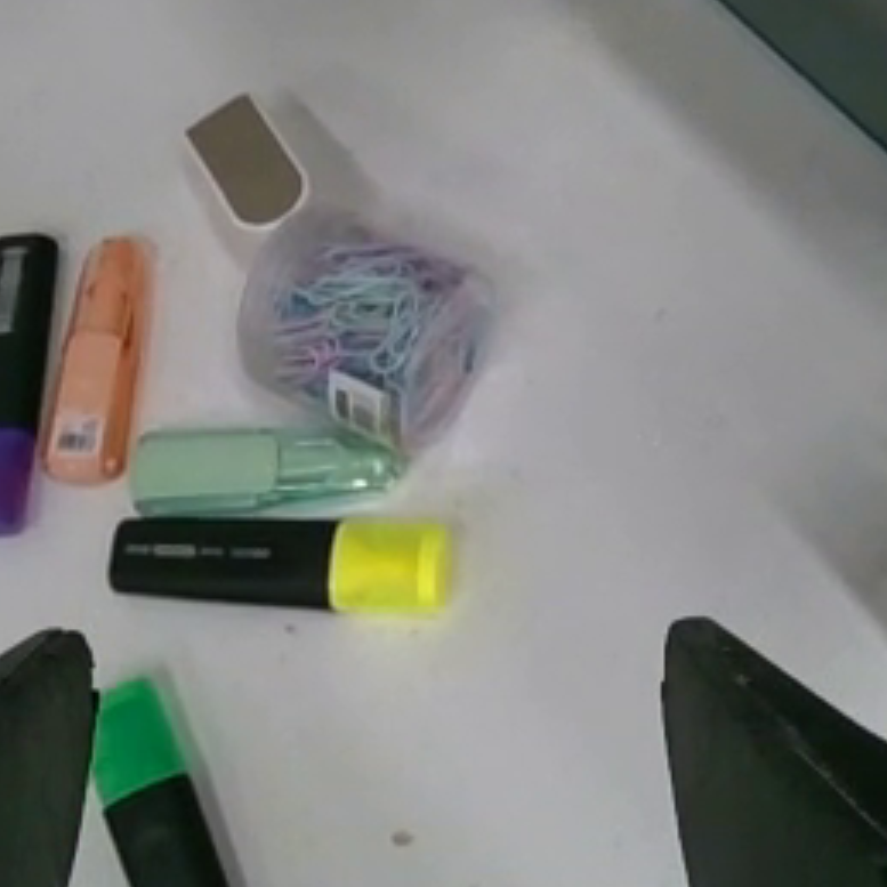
Q1. Jaw opening for the yellow cap at 392,563? Report lengths in cm.
A1. About 3.5 cm

Q2. I'd like the distance from the camera to the yellow cap at 392,563. Report lengths in cm.
A2. About 38.9 cm

Q3. Give me the depth of the orange highlighter at 101,357. Report lengths in cm.
A3. About 43.6 cm

